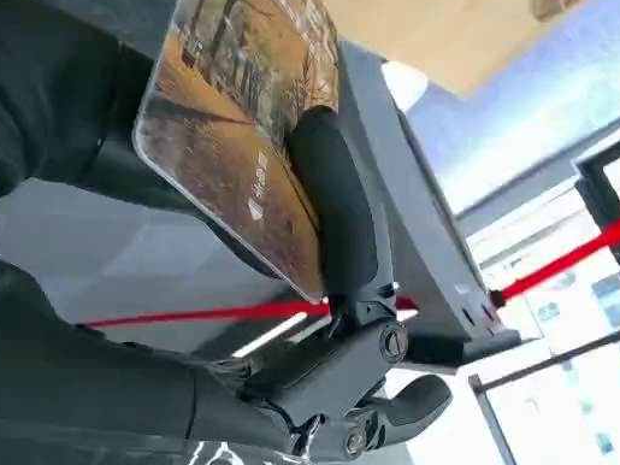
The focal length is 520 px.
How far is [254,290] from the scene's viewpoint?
133.46 inches

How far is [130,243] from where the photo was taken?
2310 mm

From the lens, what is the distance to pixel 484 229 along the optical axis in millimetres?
3627

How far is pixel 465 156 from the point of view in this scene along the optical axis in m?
2.767

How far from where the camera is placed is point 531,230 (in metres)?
3.569

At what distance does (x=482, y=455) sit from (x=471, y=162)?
1899 millimetres

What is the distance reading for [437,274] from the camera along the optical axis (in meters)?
1.238

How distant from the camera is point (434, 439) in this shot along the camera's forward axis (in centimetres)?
299.9

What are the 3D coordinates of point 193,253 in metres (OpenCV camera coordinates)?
(-0.562, 0.106, 2.607)

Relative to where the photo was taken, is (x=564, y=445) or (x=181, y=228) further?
(x=564, y=445)

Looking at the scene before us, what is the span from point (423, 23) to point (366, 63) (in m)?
1.111

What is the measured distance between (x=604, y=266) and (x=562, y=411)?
3.321ft

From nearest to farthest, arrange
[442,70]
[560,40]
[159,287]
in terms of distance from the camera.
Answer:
1. [442,70]
2. [560,40]
3. [159,287]

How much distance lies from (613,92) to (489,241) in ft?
4.511

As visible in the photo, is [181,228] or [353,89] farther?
[181,228]

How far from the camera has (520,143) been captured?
286.4cm

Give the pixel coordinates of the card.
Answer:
(231,122)

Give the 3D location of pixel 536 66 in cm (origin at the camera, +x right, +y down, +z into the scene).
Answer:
(98.2, -71.9, 220.0)
